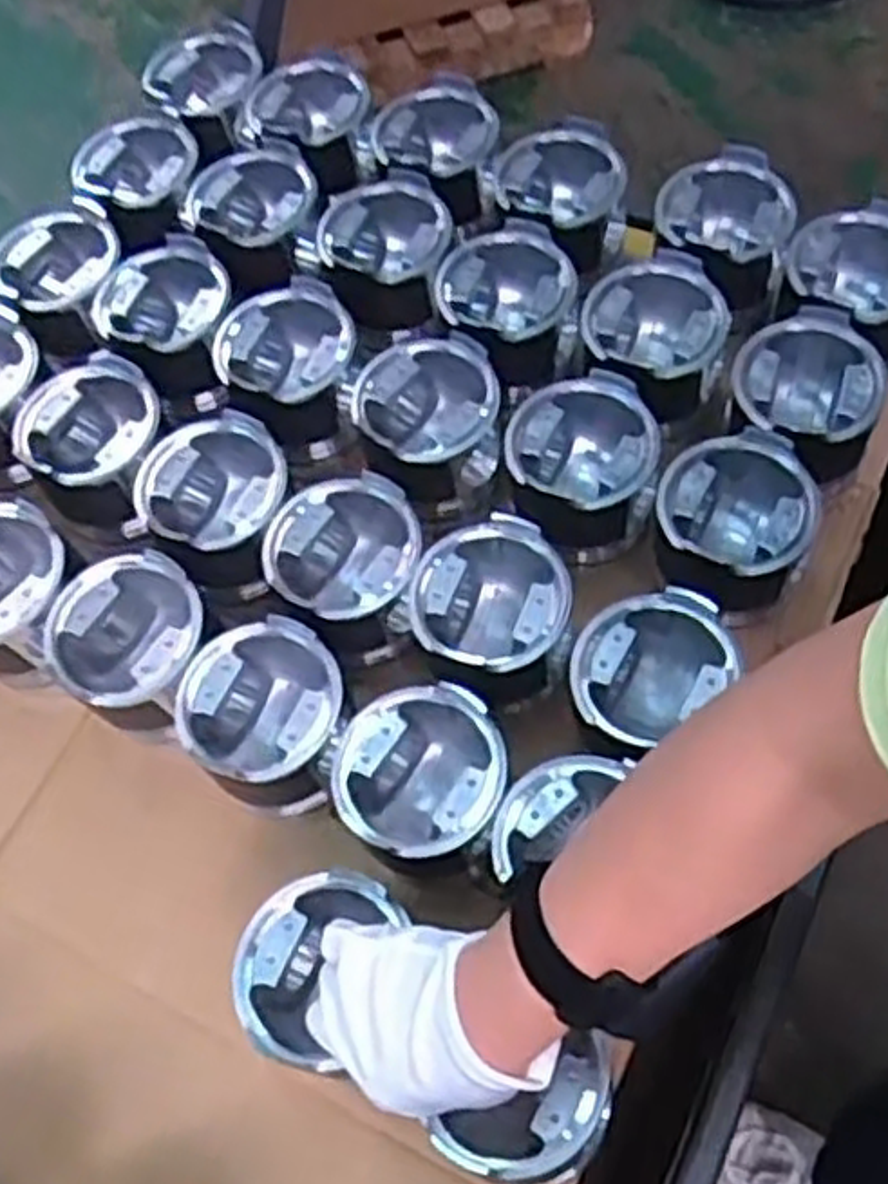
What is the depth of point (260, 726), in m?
0.64
